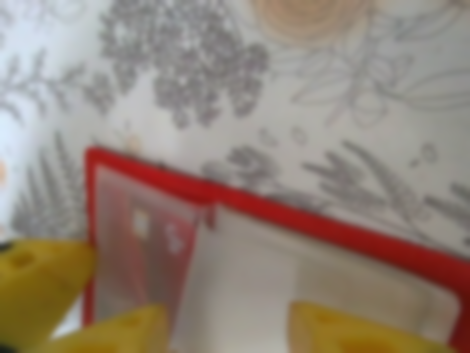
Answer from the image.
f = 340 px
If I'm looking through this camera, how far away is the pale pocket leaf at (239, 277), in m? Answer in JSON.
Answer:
{"result_m": 0.120}
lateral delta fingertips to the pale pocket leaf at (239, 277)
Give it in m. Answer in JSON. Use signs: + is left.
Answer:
{"left_m": -0.004}
